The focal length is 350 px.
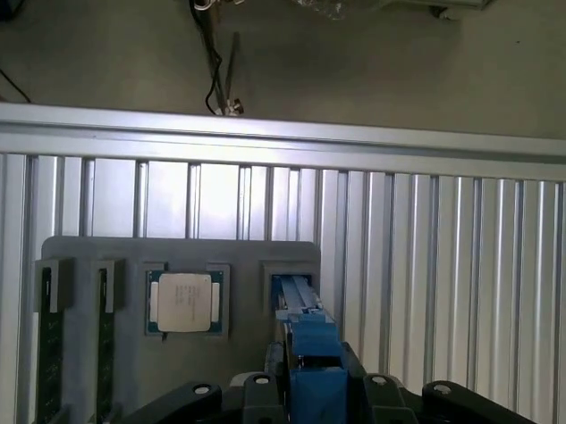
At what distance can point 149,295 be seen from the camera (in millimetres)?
249

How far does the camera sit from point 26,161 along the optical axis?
0.838 feet

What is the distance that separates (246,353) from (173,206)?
12.5 cm

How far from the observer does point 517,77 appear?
1.248 metres

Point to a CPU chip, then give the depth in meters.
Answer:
(185, 303), 0.248 meters

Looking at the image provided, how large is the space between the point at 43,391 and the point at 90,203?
0.435 feet

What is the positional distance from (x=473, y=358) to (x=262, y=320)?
186 millimetres

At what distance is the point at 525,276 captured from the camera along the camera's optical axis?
305 millimetres

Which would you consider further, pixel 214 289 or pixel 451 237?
pixel 451 237

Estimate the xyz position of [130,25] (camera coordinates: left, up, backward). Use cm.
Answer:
(46.9, 57.6, -108.0)

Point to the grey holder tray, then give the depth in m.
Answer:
(248, 356), 0.265 m

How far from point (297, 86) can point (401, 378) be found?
1.006 m

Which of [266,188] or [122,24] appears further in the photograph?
[122,24]

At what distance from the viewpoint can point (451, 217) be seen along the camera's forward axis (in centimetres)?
29.8

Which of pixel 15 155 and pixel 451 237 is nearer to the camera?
pixel 15 155

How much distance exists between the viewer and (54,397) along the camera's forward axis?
0.241m

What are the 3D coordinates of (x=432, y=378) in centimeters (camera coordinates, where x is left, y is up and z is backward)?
(-12.5, -14.0, -29.1)

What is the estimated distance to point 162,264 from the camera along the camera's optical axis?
0.835 ft

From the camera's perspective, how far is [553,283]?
1.012ft
